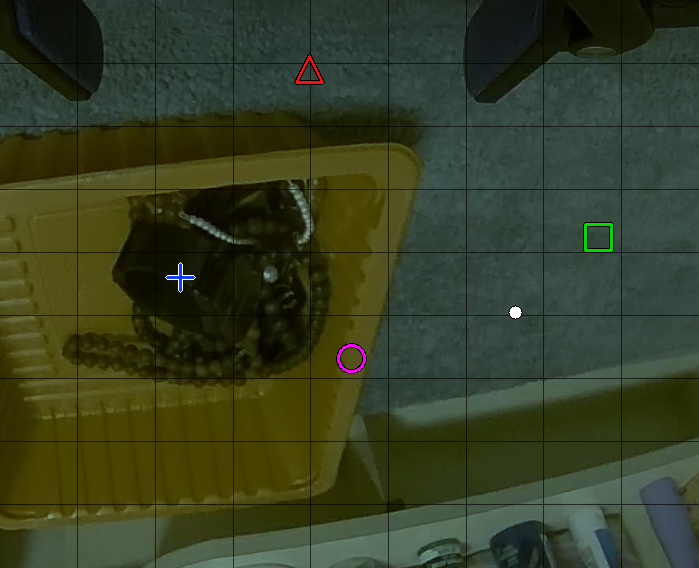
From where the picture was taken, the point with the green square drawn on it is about 40.6 cm away.
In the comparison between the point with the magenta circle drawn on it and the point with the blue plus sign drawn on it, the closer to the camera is the point with the blue plus sign drawn on it.
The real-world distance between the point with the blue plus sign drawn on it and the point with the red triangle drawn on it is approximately 9.6 cm.
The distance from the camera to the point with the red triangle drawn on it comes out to 28.2 cm.
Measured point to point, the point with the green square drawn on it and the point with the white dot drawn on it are 7.1 cm apart.
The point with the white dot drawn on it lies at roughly 44.5 cm from the camera.
